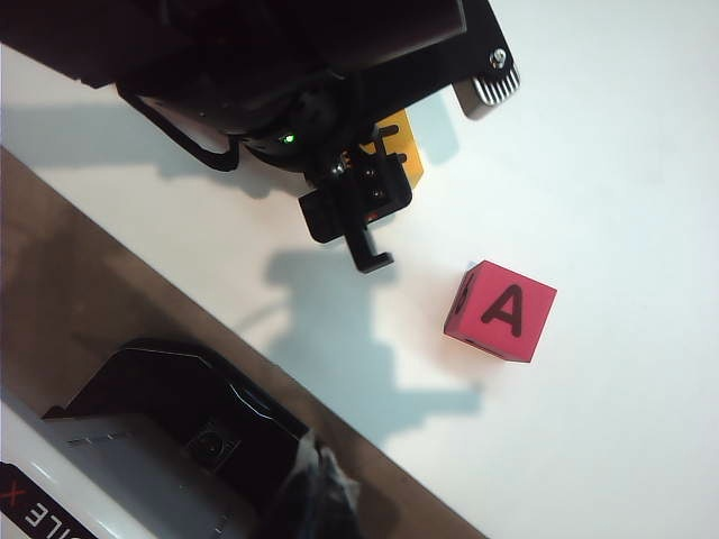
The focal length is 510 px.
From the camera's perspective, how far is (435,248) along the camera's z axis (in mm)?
383

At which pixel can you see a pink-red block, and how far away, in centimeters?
(500, 311), 32.5 centimeters

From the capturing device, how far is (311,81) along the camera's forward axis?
0.153m

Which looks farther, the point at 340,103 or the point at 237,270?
the point at 237,270

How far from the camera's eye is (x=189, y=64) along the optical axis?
0.133 metres

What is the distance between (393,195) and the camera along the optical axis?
0.246 m

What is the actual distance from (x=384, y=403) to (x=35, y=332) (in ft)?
3.520

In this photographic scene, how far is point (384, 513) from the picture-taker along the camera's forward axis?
1.090 meters

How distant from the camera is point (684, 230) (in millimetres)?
389

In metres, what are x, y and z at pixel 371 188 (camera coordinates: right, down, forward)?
(0.003, -0.039, 0.247)

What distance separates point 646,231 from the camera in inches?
15.28

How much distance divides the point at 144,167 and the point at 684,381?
428 millimetres

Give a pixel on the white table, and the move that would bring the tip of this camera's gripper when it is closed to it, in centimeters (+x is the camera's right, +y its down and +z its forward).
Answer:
(607,168), offset (19.4, -11.3, 29.9)

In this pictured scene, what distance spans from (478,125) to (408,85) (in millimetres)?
192

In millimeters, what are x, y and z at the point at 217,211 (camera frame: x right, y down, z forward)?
(-111, -42, 382)

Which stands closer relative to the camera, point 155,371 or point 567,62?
point 567,62

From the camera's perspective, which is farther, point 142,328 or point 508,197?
point 142,328

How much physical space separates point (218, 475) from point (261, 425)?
123 mm

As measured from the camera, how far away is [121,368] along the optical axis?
3.395 ft
